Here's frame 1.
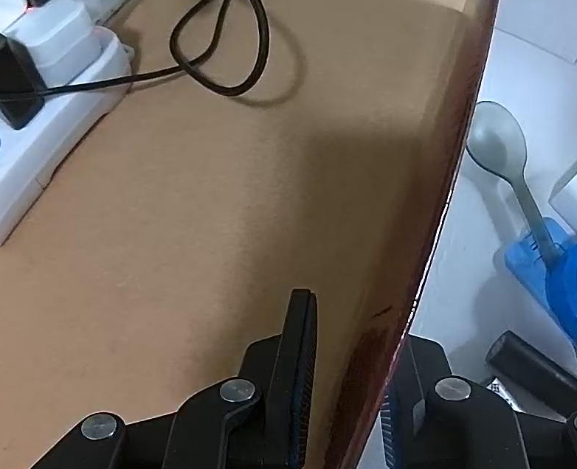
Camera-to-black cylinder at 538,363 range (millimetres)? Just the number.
157

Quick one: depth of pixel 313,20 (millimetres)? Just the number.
250

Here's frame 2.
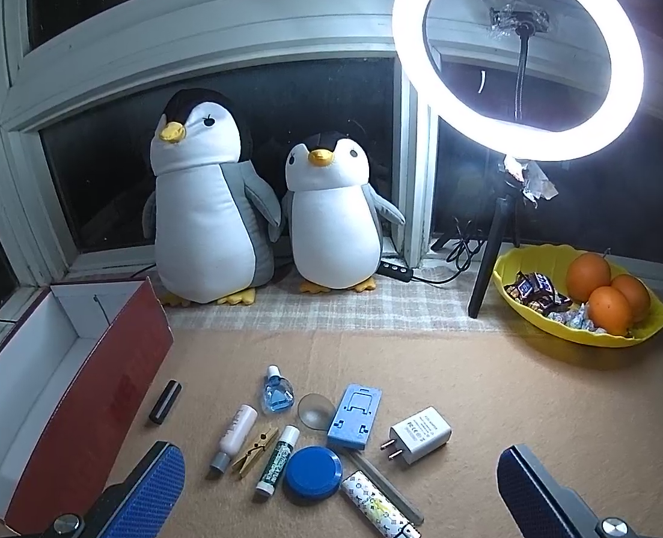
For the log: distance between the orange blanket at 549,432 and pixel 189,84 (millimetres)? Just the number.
651

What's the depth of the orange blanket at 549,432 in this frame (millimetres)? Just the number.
310

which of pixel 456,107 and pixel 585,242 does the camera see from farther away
pixel 585,242

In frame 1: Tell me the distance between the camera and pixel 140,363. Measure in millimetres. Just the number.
174

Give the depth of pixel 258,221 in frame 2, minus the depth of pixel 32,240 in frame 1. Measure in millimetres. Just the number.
313

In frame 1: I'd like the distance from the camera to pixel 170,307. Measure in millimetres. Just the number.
183

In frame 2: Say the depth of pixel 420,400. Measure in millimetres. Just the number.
360

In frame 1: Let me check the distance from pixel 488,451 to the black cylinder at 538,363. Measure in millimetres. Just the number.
117

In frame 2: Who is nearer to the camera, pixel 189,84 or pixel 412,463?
pixel 412,463

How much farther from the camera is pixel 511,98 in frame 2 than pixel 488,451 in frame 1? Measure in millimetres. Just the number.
362

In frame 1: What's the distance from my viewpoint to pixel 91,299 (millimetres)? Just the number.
183

